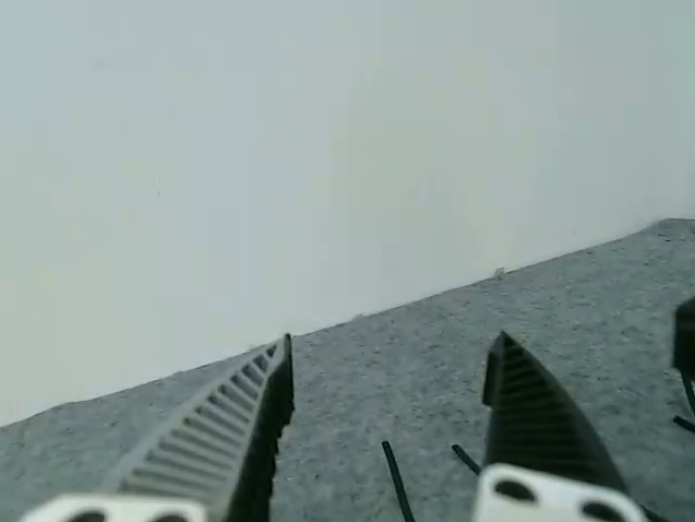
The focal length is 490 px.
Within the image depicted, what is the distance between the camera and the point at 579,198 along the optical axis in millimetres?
647

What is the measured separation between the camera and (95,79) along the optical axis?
39.5 cm

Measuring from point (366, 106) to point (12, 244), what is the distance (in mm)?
338

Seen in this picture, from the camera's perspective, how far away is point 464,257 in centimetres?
60.0

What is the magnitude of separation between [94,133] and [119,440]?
25.5 centimetres

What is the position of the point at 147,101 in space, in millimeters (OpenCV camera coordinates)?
(-168, -134, 415)

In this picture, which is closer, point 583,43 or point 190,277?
point 190,277

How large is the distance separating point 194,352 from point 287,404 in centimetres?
41.6

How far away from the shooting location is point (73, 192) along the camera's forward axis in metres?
0.413

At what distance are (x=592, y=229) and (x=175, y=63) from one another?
1.832 feet

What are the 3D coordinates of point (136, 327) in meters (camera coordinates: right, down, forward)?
(-0.200, 0.063, 0.467)

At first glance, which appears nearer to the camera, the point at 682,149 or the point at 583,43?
the point at 583,43

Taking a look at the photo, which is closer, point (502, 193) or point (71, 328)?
point (71, 328)

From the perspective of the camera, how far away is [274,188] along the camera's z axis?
48.1 cm

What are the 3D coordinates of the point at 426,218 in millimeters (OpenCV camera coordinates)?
(90, -48, 561)

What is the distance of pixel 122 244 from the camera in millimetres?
441

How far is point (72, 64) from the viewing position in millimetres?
387

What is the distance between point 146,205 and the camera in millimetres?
439

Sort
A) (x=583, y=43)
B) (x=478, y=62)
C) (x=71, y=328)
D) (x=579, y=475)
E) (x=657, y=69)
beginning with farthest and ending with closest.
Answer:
(x=657, y=69) → (x=583, y=43) → (x=478, y=62) → (x=71, y=328) → (x=579, y=475)

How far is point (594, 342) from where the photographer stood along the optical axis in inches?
18.43

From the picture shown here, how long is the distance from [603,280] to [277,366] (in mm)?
572

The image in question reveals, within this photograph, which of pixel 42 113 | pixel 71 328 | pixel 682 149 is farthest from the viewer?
pixel 682 149

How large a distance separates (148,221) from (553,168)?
0.473 meters
